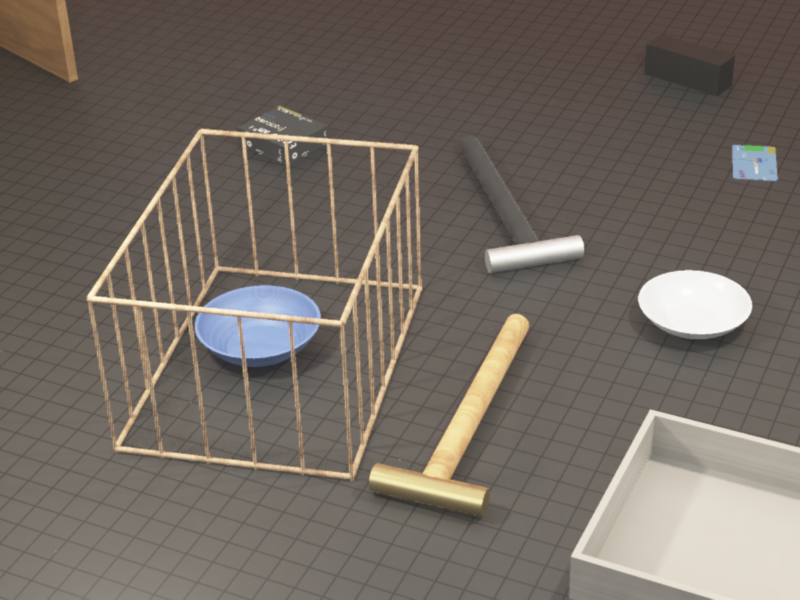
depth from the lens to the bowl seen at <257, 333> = 1.66 m
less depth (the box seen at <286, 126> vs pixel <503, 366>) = Pixel <503, 366>
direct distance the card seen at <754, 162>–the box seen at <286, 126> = 0.60 m
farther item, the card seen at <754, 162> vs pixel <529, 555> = The card seen at <754, 162>
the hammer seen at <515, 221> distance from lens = 1.80 m
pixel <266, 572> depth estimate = 1.37 m
